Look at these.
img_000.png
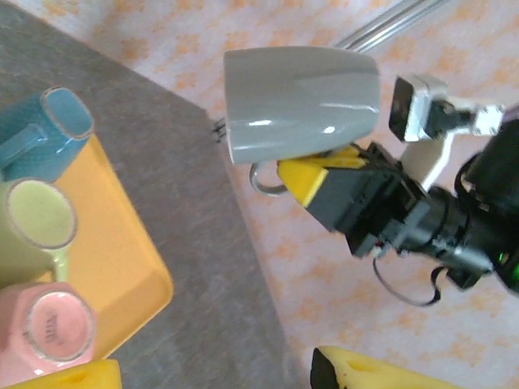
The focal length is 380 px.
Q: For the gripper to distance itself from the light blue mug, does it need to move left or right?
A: Right.
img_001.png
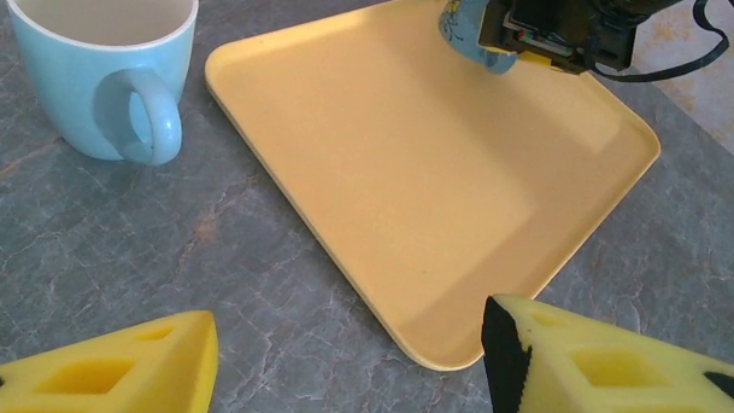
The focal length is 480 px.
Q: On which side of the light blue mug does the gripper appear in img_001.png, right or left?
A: Right.
